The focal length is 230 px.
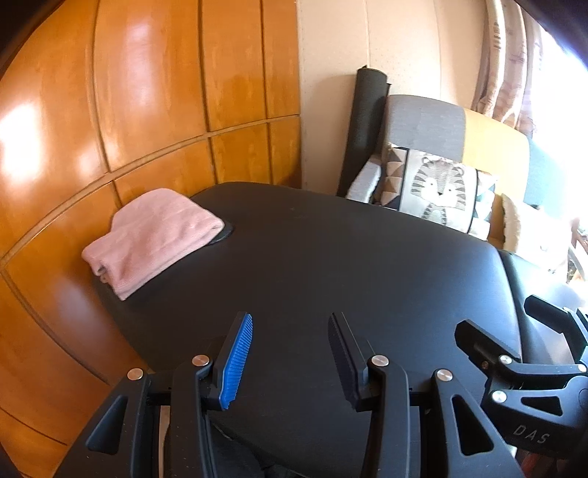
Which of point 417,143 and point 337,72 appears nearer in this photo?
point 417,143

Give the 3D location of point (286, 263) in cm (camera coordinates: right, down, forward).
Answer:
(-0.5, 1.2, 41.4)

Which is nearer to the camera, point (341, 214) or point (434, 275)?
point (434, 275)

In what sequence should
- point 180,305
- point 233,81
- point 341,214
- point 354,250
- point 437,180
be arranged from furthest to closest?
point 437,180
point 233,81
point 341,214
point 354,250
point 180,305

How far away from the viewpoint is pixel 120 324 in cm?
30.4

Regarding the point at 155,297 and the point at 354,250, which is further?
the point at 354,250

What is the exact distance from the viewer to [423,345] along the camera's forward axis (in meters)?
0.28

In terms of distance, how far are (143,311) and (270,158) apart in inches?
36.92

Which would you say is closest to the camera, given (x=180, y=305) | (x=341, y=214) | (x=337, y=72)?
(x=180, y=305)

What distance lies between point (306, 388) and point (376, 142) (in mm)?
1067

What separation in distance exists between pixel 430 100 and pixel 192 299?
47.64 inches

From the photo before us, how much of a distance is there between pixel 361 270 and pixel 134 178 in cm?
59.0

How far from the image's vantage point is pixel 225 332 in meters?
0.31

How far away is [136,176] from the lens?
0.47 metres

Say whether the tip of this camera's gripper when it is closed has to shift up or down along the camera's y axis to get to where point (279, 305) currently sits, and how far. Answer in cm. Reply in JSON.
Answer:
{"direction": "down", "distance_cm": 4.0}

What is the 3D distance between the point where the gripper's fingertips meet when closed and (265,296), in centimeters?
23.1

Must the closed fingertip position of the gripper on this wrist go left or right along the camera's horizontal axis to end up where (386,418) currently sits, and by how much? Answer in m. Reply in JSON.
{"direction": "right", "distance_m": 0.028}

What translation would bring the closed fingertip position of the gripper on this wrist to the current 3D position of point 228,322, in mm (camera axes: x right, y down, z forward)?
(-91, 63, 190)

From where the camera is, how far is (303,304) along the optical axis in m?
0.34

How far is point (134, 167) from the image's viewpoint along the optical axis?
0.46 m

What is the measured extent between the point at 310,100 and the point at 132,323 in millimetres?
1373

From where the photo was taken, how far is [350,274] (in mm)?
389

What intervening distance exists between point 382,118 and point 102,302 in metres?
1.24

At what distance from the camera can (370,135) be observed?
92.4cm

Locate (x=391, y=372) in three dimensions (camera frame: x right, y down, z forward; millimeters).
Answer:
(37, 41, 68)

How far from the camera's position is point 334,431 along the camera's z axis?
20.0cm

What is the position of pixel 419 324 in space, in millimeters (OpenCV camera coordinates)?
(205, 105, 303)
